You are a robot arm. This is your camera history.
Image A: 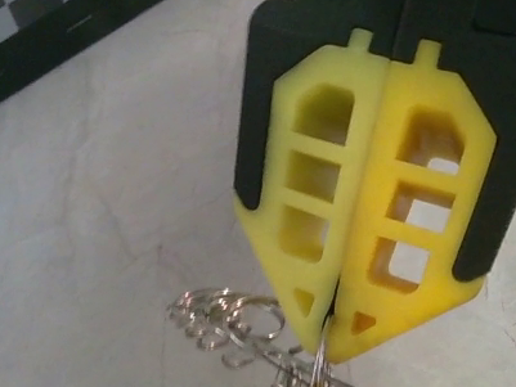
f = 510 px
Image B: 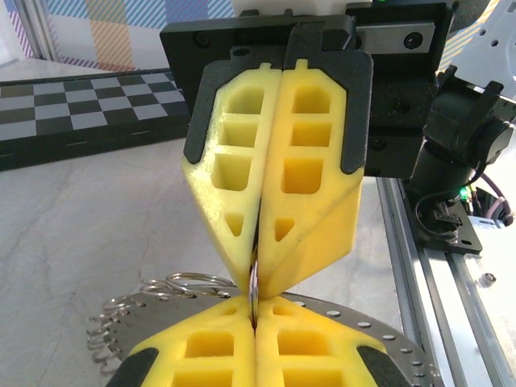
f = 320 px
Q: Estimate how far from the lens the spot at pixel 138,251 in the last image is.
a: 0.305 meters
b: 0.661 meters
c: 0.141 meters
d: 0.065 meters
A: a: 0.305 meters
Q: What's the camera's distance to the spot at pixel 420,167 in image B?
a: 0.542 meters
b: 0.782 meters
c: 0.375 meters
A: c: 0.375 meters
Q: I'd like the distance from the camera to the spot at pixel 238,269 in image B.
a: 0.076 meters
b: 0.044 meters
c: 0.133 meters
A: a: 0.076 meters
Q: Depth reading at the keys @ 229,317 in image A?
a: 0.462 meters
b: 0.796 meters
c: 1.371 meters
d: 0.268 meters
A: d: 0.268 meters
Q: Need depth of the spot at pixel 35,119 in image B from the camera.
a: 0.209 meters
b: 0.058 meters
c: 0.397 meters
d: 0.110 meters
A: c: 0.397 meters
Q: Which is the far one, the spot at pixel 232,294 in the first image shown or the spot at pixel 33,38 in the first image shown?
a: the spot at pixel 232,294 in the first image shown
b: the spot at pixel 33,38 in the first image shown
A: b: the spot at pixel 33,38 in the first image shown
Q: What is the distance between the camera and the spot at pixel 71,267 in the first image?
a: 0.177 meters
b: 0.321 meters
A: b: 0.321 meters
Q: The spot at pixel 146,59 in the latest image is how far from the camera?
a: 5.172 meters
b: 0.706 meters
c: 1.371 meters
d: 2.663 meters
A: b: 0.706 meters
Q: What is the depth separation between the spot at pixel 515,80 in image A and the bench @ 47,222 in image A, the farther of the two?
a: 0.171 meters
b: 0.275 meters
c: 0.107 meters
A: b: 0.275 meters
